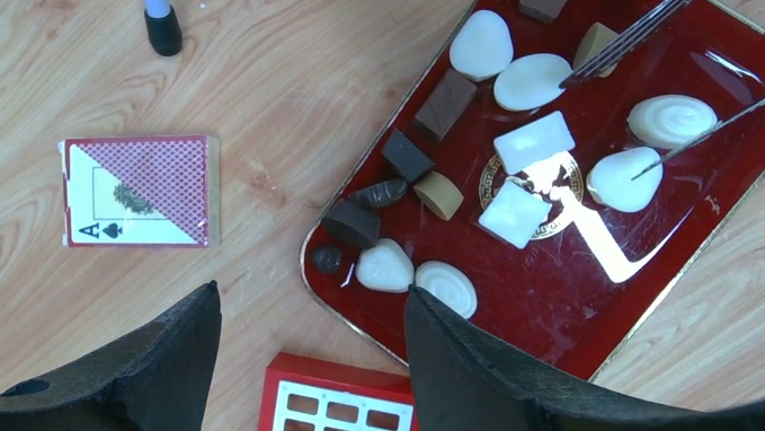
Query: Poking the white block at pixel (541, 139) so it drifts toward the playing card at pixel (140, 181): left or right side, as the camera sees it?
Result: right
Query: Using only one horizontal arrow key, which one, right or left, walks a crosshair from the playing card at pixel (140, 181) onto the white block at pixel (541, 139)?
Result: right
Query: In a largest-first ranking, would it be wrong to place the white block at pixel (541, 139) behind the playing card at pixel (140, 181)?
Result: no
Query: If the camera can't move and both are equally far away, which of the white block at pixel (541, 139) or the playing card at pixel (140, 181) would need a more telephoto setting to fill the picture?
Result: the white block
